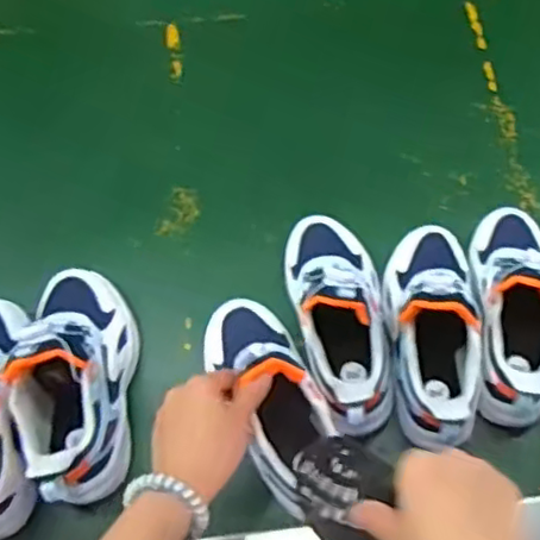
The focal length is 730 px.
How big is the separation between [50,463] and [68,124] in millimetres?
882

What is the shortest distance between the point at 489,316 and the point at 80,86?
3.150 feet

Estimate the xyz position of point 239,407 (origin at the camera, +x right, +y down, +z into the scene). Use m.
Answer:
(-0.021, 0.106, 0.574)

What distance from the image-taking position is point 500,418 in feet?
2.179

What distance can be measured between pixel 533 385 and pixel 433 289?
0.125m

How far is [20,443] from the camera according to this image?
67.0cm

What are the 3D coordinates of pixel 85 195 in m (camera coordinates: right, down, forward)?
(-0.342, -0.140, 1.464)

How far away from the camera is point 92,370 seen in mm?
663

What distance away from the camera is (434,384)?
2.200ft

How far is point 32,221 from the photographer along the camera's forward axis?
4.793 ft

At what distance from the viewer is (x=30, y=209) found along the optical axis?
145.8 cm

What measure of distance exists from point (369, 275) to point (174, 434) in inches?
10.33

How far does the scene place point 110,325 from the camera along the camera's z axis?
738 mm

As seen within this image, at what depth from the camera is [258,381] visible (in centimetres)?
59.4

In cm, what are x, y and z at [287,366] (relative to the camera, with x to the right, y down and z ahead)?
(1.7, 8.2, 61.9)

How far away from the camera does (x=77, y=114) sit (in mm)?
1383
